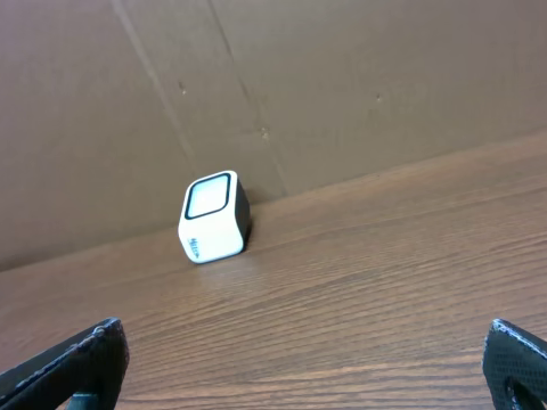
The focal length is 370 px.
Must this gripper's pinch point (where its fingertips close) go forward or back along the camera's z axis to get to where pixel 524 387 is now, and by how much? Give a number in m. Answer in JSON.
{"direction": "back", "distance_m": 0.021}

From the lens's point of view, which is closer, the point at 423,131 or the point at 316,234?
the point at 316,234

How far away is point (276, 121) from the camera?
1.990ft

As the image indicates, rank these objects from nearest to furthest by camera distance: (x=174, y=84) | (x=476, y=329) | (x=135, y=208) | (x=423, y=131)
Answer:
1. (x=476, y=329)
2. (x=423, y=131)
3. (x=174, y=84)
4. (x=135, y=208)

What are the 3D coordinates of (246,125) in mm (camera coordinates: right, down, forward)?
(-44, -132, 622)

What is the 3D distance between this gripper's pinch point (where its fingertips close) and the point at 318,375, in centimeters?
23.7

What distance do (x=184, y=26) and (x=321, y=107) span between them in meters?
0.241

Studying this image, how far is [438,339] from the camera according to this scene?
28.7 cm

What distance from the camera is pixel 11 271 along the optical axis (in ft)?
2.816

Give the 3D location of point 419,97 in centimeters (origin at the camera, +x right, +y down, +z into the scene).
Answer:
(22.1, -16.3, 54.0)

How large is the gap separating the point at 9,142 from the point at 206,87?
42.8 cm

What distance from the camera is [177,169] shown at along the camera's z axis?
0.690m

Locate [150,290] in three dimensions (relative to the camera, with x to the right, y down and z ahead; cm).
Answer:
(-17.3, 12.2, 54.1)

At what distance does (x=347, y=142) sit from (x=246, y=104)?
17.5 cm

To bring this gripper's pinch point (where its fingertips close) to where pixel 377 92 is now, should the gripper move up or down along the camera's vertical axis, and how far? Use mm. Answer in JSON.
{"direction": "up", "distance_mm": 206}

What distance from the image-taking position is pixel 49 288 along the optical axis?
689mm

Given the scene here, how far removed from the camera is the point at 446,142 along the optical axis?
562mm

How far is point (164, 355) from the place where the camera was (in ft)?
1.325

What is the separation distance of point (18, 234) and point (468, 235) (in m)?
0.914

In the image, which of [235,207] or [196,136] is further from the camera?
[196,136]

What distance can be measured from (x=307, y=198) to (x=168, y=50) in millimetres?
321

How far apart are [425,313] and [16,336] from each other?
0.583 m

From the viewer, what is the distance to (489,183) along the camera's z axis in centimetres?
44.8

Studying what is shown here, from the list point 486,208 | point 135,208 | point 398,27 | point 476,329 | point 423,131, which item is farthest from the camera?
point 135,208

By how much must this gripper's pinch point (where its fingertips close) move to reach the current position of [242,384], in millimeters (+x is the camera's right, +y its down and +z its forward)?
(-35, 123, 233)

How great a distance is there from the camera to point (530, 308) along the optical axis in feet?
0.910

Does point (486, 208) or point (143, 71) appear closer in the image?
point (486, 208)
